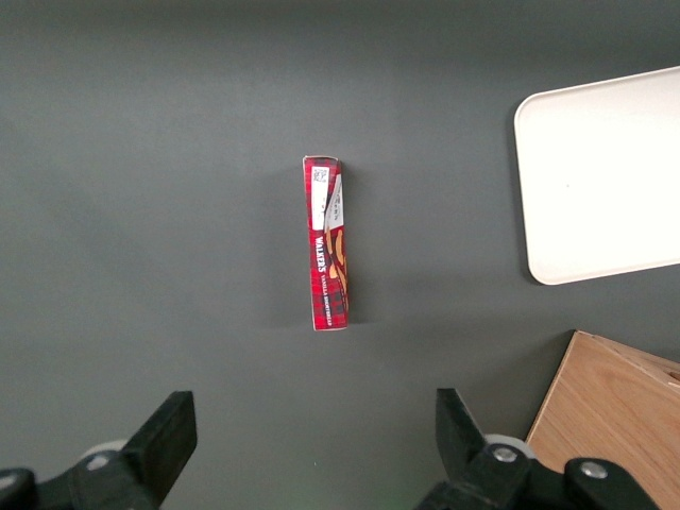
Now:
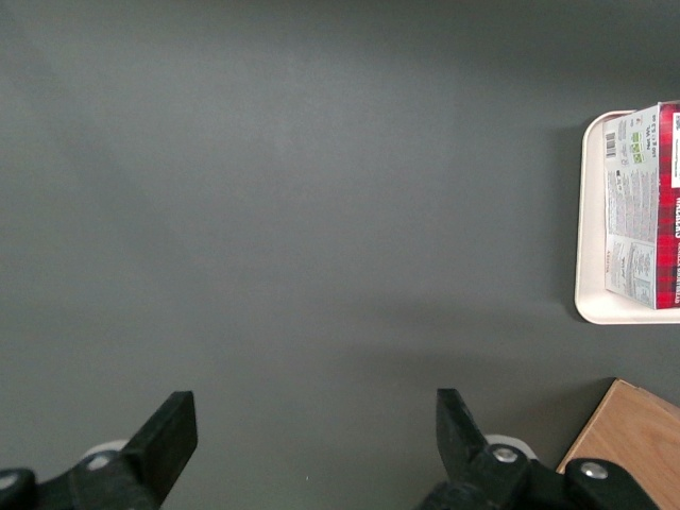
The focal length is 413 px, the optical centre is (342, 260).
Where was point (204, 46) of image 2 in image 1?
[155, 84]
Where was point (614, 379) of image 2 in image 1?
[574, 331]
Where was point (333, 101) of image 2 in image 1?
[283, 119]
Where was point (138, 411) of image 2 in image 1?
hidden
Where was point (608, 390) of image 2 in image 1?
[569, 342]
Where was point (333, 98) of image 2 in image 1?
[282, 116]
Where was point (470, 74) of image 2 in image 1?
[404, 77]
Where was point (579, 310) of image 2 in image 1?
[534, 275]
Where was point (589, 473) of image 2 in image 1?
on the gripper
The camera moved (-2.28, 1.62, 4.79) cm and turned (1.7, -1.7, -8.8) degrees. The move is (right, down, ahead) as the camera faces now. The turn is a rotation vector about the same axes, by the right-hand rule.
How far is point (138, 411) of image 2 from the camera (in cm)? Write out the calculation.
Same point in image 1: hidden, so can't triangulate
Depth ≈ 59.9 cm
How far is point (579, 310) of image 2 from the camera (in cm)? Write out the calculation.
Same point in image 1: (534, 275)
Lens distortion: small
Without the rotation = (534, 275) rotated by (-1.7, 1.7, 8.8) degrees = (544, 318)
Shift in x = 544 − 579 = -35 px
Pixels from centre = 544 − 342 = 202 px
Depth = (focal length × move right − pixels from centre × move ahead) ÷ shift = (413 × (-2.28) − 202 × 4.79) ÷ (-35) = (-941.64 − 967.58) ÷ (-35) = -1909.22 ÷ (-35) = 54.5 cm
